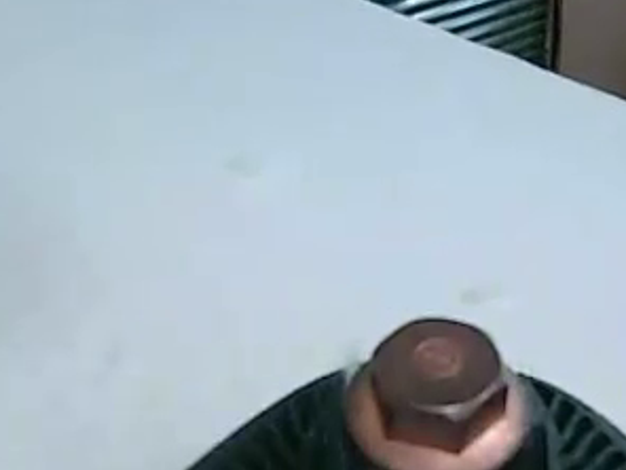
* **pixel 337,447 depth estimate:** 120 mm
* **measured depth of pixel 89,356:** 319 mm
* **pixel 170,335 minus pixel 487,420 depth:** 215 mm
